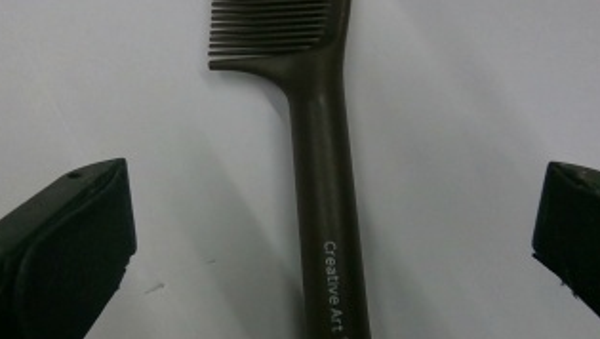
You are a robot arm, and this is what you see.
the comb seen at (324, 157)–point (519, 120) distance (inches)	3.1
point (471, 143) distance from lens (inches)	5.9
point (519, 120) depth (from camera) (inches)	6.0
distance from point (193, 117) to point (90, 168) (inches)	2.3
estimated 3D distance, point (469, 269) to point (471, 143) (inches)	1.7
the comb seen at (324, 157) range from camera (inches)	5.1
